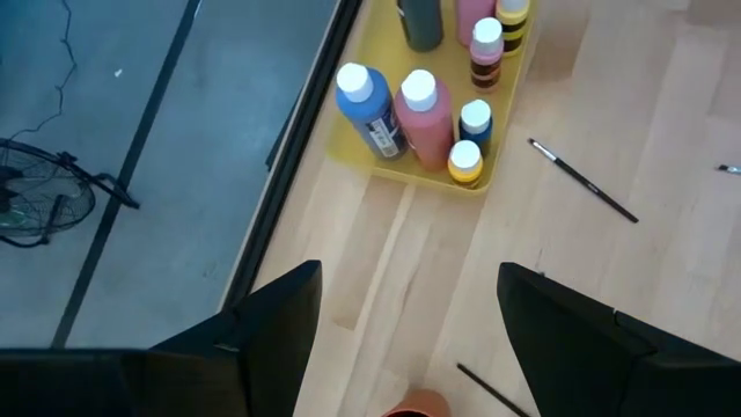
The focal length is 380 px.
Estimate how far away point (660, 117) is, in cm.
40.3
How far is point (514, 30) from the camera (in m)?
0.40
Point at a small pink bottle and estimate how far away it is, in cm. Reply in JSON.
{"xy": [423, 105], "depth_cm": 30.8}
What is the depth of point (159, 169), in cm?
161.1
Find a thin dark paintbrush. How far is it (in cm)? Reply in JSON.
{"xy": [538, 146], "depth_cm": 42.6}
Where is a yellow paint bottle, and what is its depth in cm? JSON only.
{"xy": [515, 21], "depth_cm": 39.0}
